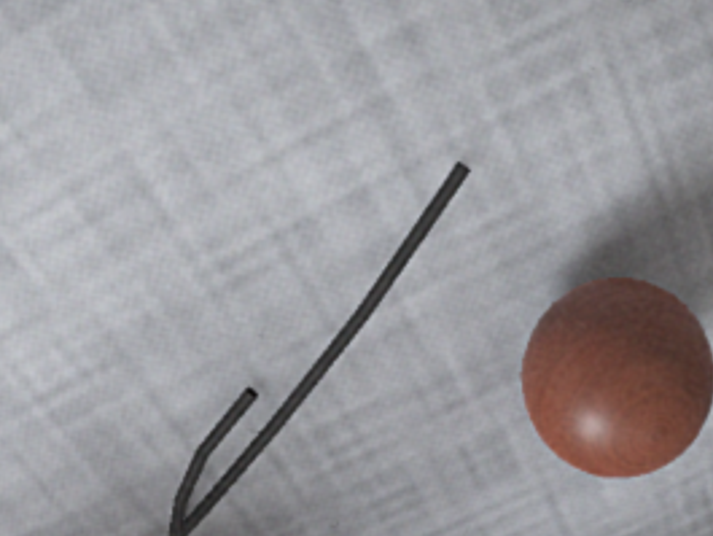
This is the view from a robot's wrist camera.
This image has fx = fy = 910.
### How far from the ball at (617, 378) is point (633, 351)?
0.6 centimetres

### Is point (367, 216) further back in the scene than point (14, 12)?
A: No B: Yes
B

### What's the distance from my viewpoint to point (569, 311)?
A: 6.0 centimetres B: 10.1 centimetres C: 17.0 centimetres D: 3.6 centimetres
C

